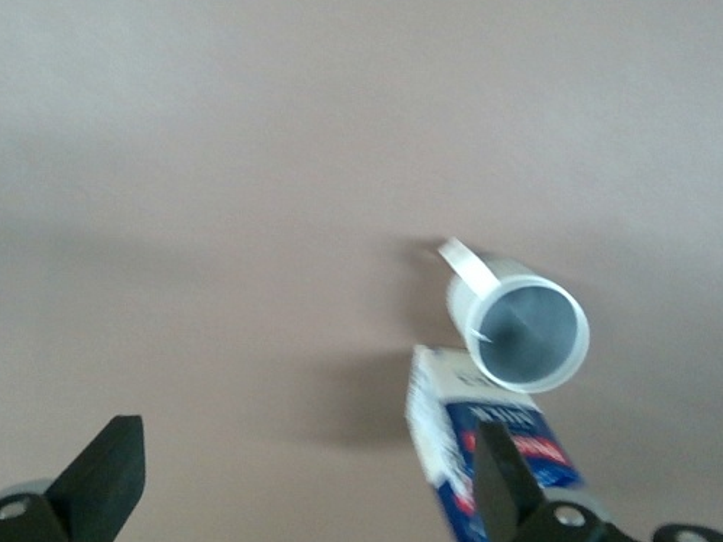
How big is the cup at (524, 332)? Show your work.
Actual span ≈ 12.2 cm
Opposite edges: (448, 289), (580, 364)
Span in pixels = √((580 - 448)² + (364 - 289)²) = 152 px
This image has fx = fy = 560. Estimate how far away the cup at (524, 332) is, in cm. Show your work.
Distance = focal length × actual span / span in pixels = 560 × 12.2 / 152 = 44.9 cm
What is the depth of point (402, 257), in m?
0.481
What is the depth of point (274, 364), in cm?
49.7
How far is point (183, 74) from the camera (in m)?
0.457
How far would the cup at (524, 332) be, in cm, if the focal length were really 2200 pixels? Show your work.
Distance = focal length × actual span / span in pixels = 2200 × 12.2 / 152 = 176.6 cm
